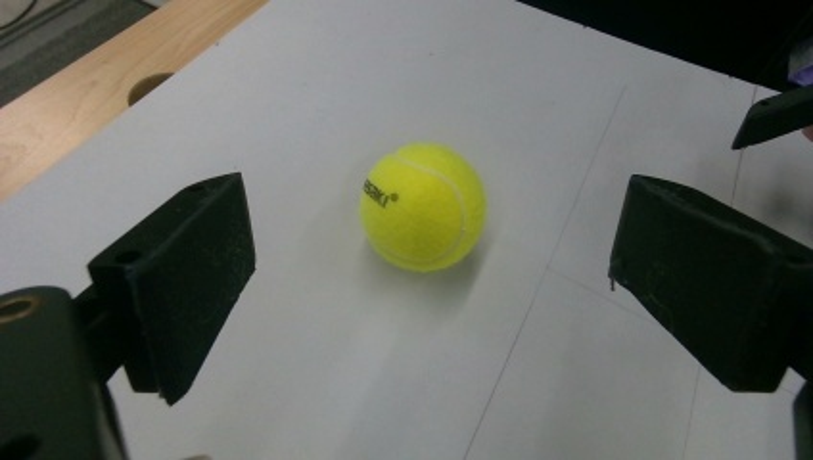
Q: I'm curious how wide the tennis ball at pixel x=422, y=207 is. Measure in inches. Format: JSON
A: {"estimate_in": 2.4}
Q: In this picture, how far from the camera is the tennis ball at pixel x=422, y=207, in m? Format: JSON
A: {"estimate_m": 0.191}
